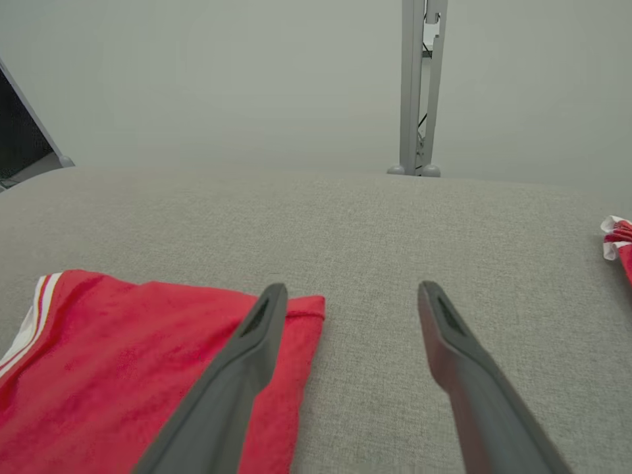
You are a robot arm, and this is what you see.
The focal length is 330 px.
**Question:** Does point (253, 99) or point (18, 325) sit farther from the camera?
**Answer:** point (253, 99)

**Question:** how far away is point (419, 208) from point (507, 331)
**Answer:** roughly 6.6 inches

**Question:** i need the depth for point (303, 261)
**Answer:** roughly 11.5 inches

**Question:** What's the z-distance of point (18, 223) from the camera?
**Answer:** roughly 17.4 inches

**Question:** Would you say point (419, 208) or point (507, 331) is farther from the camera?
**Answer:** point (419, 208)

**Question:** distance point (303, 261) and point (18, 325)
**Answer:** roughly 9.6 inches

